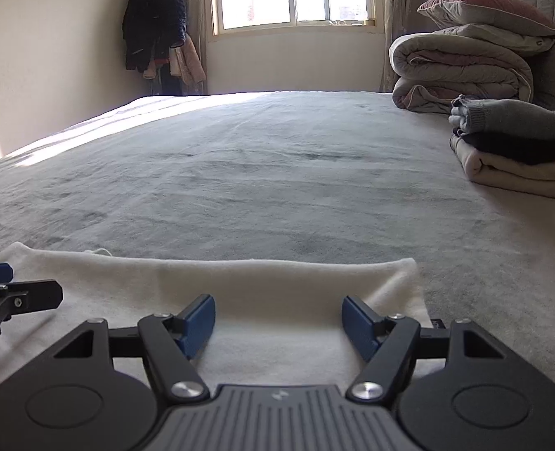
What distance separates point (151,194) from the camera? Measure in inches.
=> It's roughly 14.3in from the lens.
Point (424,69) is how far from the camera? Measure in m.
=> 0.797m, roughly.
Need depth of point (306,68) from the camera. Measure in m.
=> 2.301m.
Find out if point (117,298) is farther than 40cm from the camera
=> no
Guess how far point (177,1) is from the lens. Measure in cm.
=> The depth is 192.4cm.
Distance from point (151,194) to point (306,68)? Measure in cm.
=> Best guess: 234.6cm.
